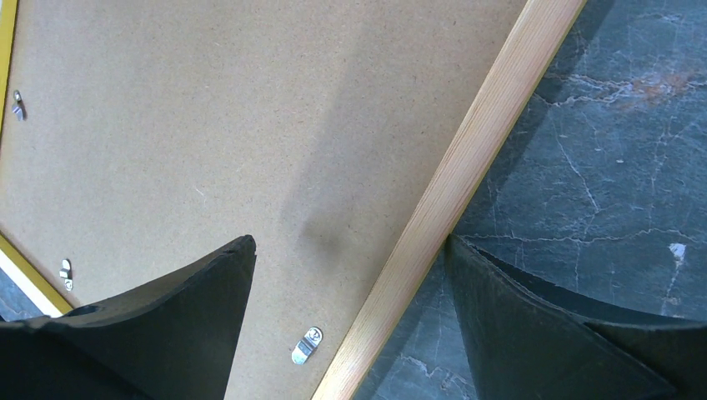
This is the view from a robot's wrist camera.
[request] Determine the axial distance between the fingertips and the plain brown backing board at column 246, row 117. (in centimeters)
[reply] 6.1 cm.
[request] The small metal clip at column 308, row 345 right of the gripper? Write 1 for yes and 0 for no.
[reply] 0
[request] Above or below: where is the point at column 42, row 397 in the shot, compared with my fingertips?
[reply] In the shot, the point at column 42, row 397 is below the fingertips.
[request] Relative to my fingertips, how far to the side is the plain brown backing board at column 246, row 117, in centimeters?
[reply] Approximately 5.0 cm left.
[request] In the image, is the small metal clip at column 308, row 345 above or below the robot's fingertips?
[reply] The small metal clip at column 308, row 345 appears below the robot's fingertips in the image.
